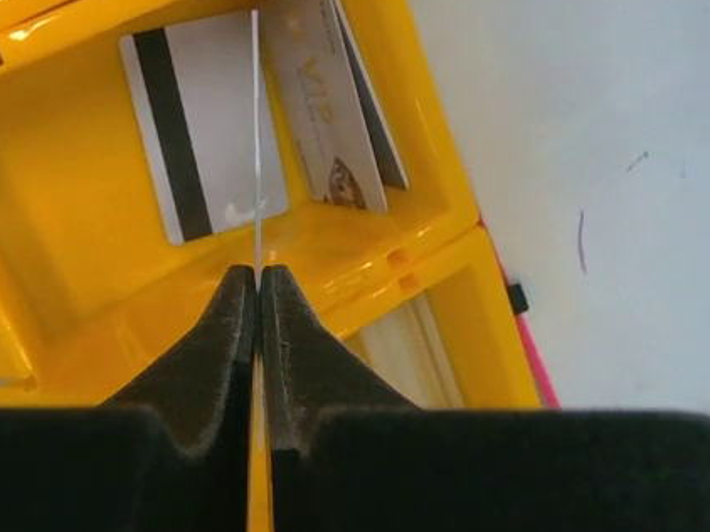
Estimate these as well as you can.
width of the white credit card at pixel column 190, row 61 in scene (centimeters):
5.2
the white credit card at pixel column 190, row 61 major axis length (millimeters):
85
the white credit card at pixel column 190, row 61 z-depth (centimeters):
28.6
